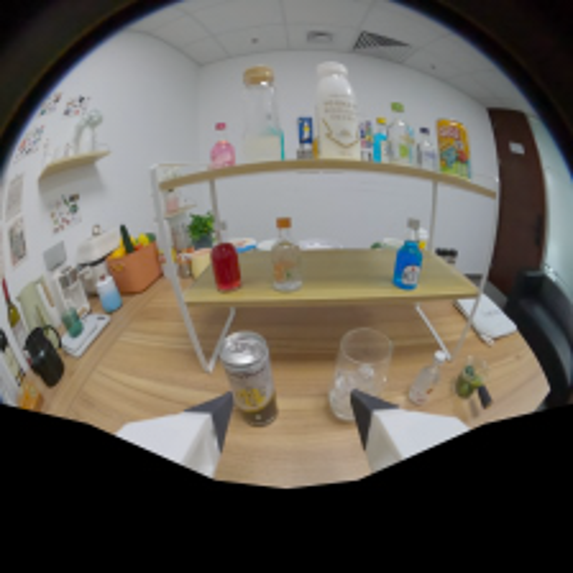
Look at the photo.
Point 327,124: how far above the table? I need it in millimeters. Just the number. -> 373
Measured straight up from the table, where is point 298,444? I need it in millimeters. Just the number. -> 0
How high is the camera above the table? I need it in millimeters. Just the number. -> 308
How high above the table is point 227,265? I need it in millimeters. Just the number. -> 200
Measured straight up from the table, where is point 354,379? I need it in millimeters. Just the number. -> 109
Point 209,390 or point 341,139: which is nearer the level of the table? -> point 209,390
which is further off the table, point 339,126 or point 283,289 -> point 339,126
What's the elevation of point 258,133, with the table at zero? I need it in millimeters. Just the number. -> 364
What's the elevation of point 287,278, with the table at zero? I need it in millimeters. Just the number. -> 180
